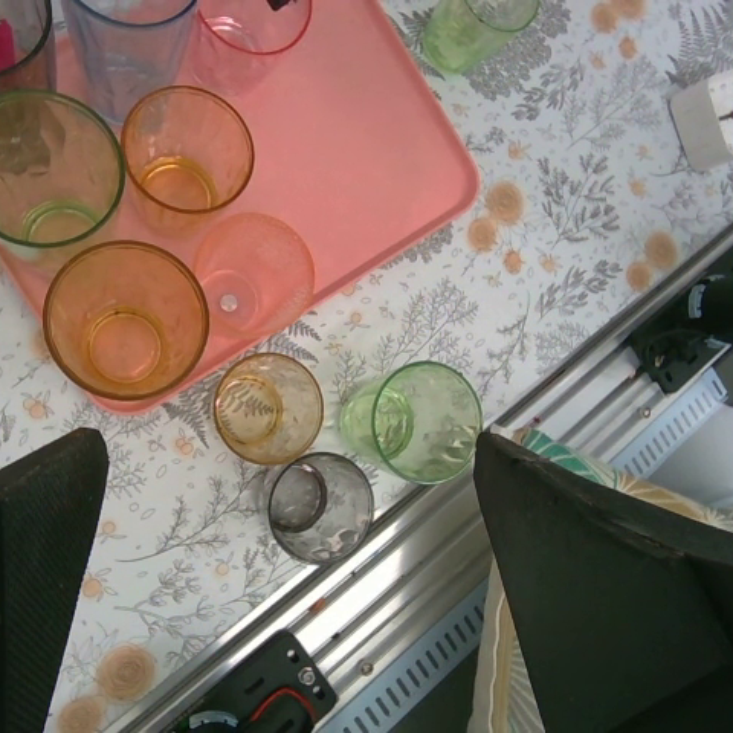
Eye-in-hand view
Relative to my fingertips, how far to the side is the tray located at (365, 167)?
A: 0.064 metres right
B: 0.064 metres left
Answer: A
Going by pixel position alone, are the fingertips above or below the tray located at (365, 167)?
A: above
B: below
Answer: B
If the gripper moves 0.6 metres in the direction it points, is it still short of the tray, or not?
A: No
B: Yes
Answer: A
